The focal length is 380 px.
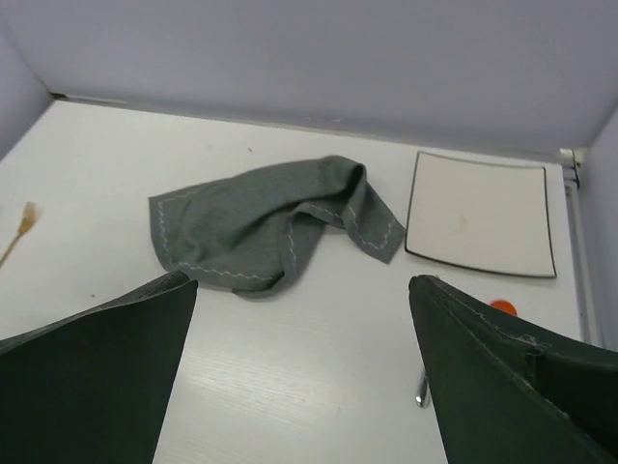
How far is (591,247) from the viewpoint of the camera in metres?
0.578

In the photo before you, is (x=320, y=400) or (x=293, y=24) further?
(x=293, y=24)

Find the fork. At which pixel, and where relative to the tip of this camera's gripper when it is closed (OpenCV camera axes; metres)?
(28, 217), offset (-0.522, -0.051, 0.520)

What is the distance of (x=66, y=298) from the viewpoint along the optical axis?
0.579m

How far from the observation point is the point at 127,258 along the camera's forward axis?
613mm

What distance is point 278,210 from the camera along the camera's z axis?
0.597 meters

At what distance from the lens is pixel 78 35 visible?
0.741 m

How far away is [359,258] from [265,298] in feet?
0.525

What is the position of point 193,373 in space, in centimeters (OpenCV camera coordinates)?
(-16.4, 19.2, 51.2)

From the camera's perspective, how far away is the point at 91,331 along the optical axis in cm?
8.3

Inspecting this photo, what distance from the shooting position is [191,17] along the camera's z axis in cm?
64.1

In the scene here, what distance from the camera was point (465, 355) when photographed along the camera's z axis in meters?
0.095

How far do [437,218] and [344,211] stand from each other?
0.156 m

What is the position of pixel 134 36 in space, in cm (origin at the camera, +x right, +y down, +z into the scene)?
(-34.6, -38.8, 70.5)

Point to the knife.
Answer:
(422, 391)

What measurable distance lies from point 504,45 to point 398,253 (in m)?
0.345

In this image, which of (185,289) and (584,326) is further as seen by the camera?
(584,326)

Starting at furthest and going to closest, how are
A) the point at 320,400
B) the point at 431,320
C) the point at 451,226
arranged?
the point at 451,226 > the point at 320,400 > the point at 431,320

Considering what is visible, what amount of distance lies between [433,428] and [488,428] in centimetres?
44.4
